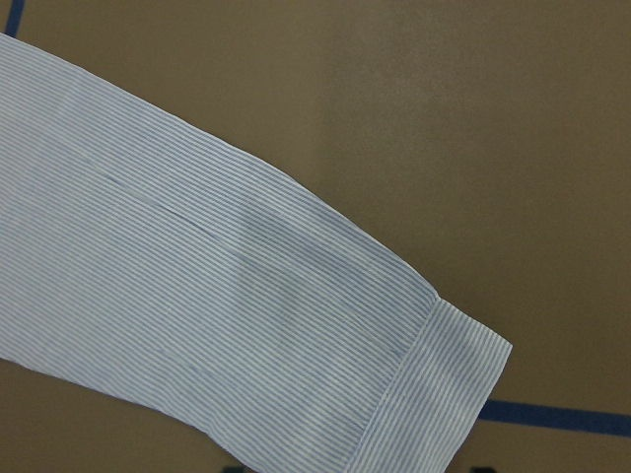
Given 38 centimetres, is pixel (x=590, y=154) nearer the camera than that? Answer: Yes
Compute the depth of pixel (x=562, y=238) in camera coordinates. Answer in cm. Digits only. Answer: 23.4
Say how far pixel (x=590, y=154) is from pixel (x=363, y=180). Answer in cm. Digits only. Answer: 12.0
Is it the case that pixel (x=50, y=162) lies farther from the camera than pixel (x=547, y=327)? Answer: Yes
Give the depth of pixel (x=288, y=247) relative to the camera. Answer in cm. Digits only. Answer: 25.3
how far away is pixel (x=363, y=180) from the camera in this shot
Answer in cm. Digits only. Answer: 25.3
